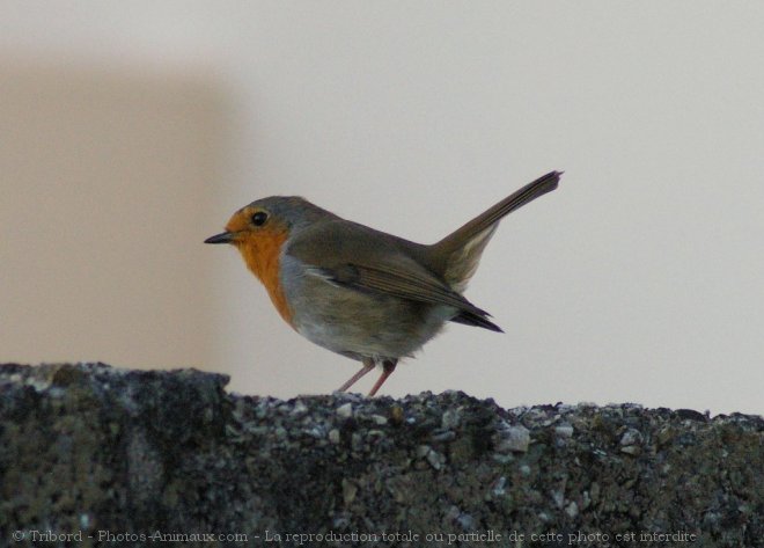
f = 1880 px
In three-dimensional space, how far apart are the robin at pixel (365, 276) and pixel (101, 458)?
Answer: 265 mm
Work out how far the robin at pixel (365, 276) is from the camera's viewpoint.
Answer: 619 mm
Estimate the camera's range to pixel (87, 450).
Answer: 360 mm
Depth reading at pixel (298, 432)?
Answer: 381 mm
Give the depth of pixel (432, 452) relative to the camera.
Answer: 388 mm
